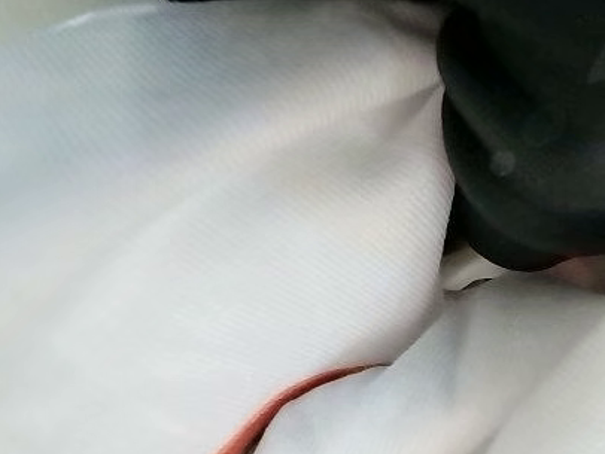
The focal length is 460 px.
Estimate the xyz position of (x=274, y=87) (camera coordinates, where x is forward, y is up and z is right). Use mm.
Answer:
(68, 19, -3)

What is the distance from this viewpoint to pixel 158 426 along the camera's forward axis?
89 mm

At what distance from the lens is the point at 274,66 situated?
6.8cm

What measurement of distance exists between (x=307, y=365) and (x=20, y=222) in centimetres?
5.1

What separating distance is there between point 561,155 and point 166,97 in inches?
2.15

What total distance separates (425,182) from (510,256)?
0.057ft

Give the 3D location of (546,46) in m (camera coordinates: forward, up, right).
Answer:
(0.062, 0.024, 0.033)

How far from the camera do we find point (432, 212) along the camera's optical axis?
2.63 inches

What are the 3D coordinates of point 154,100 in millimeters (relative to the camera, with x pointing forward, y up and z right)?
(73, 18, -21)

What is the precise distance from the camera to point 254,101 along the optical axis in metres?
0.069

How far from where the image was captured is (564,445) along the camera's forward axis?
0.057m

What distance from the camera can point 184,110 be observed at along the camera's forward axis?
0.072 metres

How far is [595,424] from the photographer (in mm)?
55

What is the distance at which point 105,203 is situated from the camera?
0.077 m

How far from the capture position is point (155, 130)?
7.3cm

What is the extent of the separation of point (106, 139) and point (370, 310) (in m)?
0.046
